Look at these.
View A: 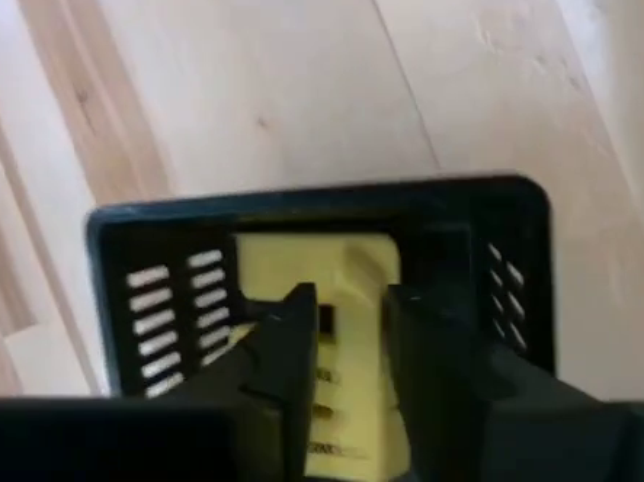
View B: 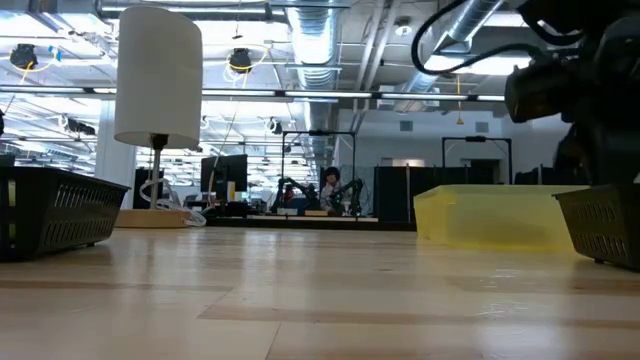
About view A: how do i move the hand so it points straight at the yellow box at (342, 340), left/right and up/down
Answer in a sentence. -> Shift it 0.1 in to the left and 0.4 in down.
